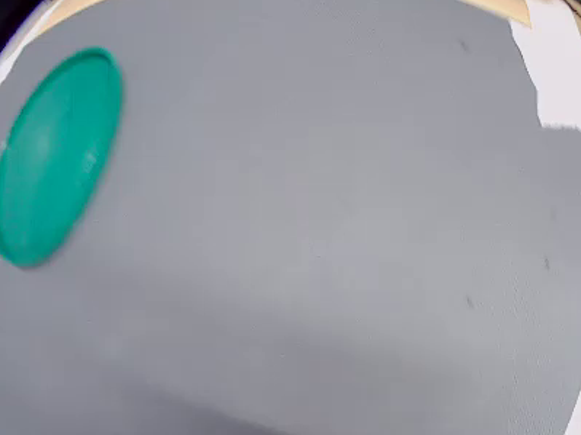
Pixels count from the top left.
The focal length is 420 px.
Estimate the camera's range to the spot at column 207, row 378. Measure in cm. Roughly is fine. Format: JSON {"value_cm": 10}
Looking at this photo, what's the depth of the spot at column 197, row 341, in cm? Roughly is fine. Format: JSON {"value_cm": 10}
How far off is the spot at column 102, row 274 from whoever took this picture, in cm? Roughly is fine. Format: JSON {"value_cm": 11}
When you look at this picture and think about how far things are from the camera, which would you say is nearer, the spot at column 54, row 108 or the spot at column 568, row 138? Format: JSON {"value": "spot at column 568, row 138"}
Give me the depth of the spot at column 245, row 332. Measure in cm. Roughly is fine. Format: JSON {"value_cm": 10}
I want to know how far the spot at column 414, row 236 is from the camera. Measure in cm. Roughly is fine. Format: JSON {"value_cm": 10}
